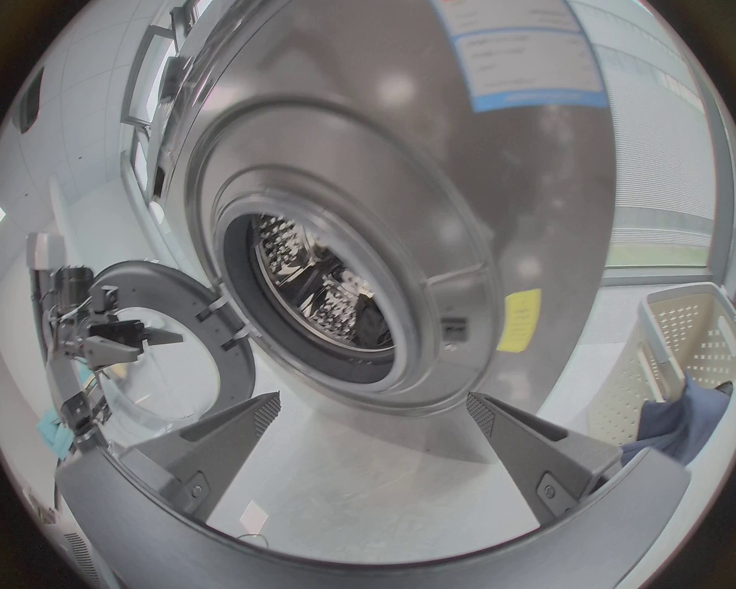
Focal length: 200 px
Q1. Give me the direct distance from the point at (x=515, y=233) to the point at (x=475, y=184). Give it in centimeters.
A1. 3.3

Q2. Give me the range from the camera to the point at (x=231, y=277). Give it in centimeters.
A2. 28.2

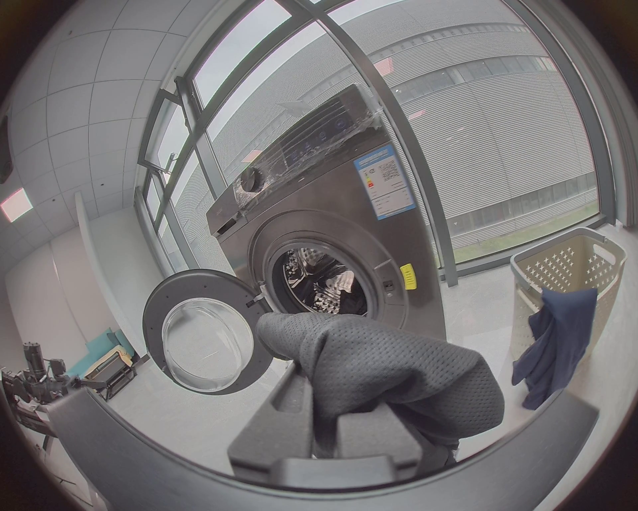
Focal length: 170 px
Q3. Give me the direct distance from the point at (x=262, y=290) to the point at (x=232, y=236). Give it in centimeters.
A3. 19.9

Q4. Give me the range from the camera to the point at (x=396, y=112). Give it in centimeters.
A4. 63.5

